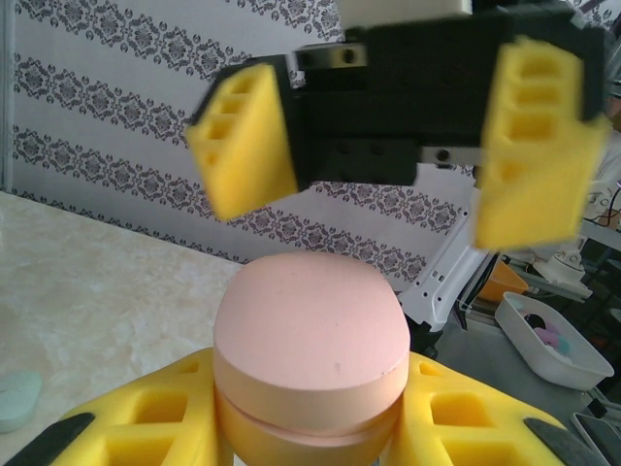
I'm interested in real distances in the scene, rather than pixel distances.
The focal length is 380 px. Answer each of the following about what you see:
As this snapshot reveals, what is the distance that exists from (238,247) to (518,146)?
76.8 centimetres

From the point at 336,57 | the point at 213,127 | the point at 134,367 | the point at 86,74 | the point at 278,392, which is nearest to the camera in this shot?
the point at 278,392

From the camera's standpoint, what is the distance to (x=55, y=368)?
1.436ft

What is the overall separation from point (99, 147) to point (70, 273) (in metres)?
0.288

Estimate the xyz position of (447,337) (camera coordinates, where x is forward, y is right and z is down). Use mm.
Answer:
(786, 297, 209)

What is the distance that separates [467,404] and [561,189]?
2.29 inches

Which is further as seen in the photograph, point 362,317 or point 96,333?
point 96,333

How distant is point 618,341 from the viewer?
201.9cm

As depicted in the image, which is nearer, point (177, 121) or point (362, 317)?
point (362, 317)

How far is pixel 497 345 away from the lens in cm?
82.2

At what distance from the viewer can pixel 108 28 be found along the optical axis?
2.154 ft

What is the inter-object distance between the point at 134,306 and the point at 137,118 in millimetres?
368

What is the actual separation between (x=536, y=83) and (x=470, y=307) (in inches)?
33.58

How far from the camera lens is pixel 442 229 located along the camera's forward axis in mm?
815

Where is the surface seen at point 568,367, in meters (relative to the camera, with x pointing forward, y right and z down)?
(0.727, 0.509, 0.253)

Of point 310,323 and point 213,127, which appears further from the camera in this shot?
point 213,127

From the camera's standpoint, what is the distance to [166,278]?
65.1 cm

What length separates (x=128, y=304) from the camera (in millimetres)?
567

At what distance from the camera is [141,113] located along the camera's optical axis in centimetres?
71.8

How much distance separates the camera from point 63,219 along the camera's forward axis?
69.5cm

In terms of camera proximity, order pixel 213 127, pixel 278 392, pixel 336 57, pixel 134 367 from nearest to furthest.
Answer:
pixel 278 392 → pixel 213 127 → pixel 336 57 → pixel 134 367

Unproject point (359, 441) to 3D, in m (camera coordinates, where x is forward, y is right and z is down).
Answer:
(0.067, 0.010, 0.036)

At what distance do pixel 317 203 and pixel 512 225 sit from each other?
2.303ft
